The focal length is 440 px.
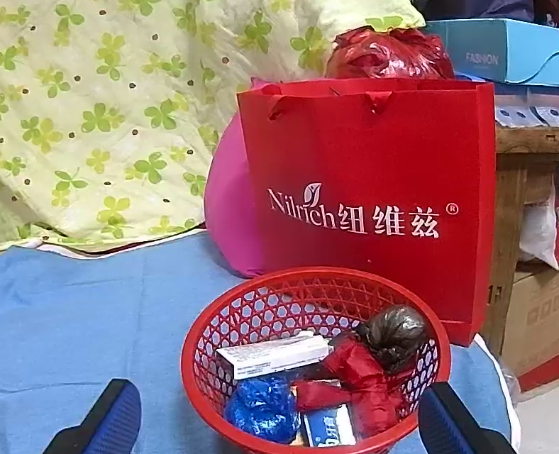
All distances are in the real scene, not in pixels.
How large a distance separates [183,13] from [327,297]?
3.551 feet

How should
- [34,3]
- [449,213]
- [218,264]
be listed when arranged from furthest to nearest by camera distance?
[34,3] > [218,264] > [449,213]

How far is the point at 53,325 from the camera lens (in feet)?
2.367

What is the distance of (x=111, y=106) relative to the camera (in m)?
1.231

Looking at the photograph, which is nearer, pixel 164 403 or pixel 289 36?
pixel 164 403

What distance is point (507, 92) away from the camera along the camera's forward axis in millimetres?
669

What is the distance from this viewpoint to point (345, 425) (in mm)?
372

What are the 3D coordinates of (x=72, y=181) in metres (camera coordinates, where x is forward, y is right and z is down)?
(1.171, -0.603, -0.141)

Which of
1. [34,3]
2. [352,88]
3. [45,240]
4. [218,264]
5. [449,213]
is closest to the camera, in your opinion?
[449,213]

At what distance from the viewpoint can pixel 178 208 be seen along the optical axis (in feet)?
3.924

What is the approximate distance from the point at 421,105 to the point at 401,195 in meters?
0.109

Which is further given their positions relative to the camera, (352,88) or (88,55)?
(88,55)

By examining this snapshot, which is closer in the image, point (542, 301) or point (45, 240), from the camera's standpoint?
point (542, 301)

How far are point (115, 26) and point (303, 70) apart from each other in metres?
0.681

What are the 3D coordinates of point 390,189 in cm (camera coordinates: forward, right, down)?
(49.4, 12.8, -4.4)

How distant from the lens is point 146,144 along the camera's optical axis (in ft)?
4.113

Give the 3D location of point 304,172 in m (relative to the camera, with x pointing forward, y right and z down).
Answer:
(0.549, 0.032, -0.069)

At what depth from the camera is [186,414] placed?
479mm

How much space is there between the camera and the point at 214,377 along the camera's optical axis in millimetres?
409

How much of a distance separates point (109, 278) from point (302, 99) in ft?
1.988

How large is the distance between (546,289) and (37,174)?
1.412m

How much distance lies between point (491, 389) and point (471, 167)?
27.6cm

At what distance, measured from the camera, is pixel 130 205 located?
117.6 cm
